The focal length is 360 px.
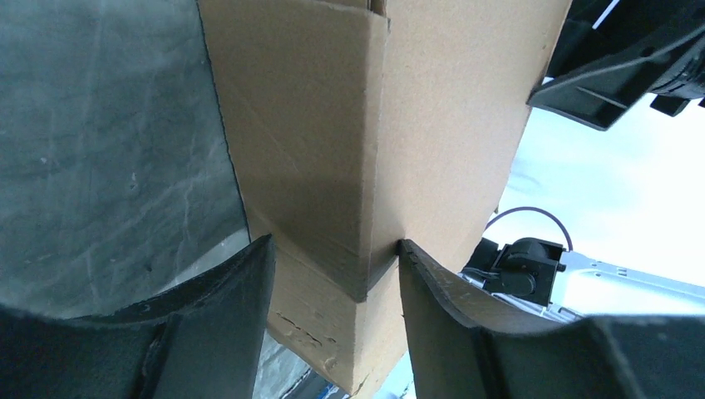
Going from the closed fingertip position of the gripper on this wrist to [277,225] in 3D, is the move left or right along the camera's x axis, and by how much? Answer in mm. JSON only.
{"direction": "left", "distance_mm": 23}

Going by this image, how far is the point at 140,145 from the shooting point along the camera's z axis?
0.11m

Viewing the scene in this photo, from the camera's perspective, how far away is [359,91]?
0.291 feet

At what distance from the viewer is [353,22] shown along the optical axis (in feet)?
0.26

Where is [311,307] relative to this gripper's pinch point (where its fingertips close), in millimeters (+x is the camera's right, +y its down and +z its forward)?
(-12, 30, 12)

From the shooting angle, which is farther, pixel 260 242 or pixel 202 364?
pixel 260 242

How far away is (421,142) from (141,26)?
0.09 m

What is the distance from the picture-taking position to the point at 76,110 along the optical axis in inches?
3.56

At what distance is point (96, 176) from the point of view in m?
0.10

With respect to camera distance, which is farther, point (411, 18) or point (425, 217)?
point (425, 217)

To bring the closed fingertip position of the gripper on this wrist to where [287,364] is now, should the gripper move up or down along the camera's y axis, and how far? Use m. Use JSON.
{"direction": "down", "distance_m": 0.098}

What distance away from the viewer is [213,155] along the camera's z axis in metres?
0.13

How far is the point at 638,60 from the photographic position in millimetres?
244

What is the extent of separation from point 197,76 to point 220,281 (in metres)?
0.07

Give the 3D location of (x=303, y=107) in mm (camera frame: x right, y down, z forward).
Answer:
(-13, -27, 101)

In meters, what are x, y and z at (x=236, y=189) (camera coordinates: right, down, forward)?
(-0.047, -0.005, 0.147)

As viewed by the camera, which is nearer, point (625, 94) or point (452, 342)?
point (452, 342)

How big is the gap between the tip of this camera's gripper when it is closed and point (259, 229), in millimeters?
34

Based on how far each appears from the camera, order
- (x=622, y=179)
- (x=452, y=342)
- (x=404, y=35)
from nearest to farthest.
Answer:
1. (x=452, y=342)
2. (x=404, y=35)
3. (x=622, y=179)

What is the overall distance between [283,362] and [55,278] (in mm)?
174

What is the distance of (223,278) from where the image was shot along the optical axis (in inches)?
3.78

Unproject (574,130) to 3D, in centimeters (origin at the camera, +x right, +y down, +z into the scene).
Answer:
(40.3, -12.8, 64.2)

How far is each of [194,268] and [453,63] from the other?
4.98 inches

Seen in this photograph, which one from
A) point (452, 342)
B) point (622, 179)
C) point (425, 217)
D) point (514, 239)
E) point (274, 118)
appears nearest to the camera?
point (452, 342)

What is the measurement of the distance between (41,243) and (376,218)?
0.09 meters

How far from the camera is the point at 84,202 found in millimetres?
100
